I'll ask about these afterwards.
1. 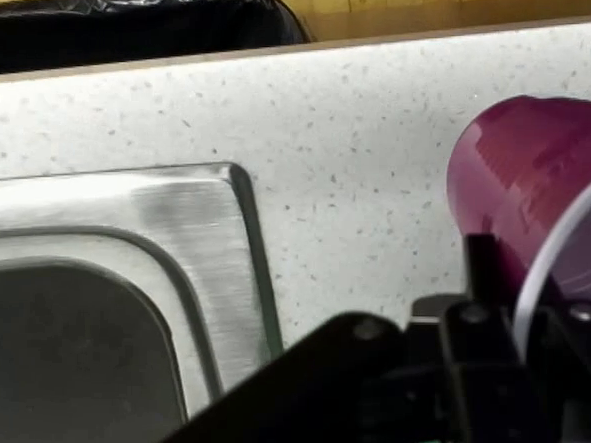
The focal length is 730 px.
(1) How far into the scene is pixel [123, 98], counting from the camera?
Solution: 30.8 centimeters
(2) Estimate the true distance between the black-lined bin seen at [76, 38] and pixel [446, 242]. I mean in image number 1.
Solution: 43.9 centimeters
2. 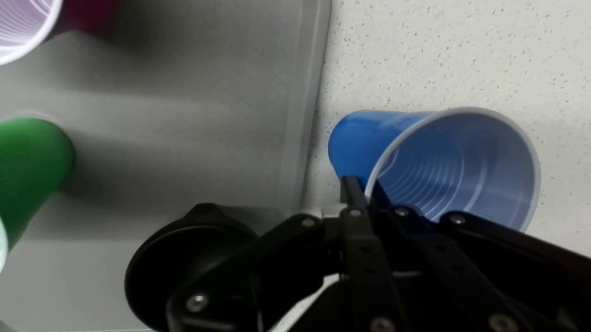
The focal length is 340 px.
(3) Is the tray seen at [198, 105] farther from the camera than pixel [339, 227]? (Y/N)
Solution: Y
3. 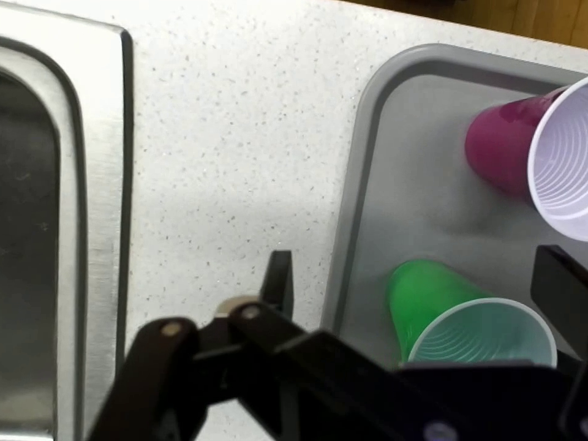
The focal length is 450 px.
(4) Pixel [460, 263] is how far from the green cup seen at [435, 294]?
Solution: 10.2 centimeters
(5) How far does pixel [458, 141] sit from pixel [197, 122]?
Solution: 19.8 centimeters
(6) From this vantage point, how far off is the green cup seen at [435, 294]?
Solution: 27.8 centimeters
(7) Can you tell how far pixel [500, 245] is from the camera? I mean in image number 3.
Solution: 36.5 centimeters
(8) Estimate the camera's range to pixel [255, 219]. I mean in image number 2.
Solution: 33.7 centimeters
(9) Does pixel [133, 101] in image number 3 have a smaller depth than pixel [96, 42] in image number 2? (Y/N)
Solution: N
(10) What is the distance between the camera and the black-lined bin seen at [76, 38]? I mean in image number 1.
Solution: 64.6 centimeters
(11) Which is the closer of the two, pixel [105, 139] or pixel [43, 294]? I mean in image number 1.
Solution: pixel [105, 139]
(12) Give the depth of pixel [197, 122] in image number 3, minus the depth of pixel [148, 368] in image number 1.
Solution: -16.3 centimeters
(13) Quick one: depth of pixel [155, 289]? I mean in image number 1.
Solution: 33.8 centimeters
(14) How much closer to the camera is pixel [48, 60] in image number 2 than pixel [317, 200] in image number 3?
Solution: 9.4 centimeters
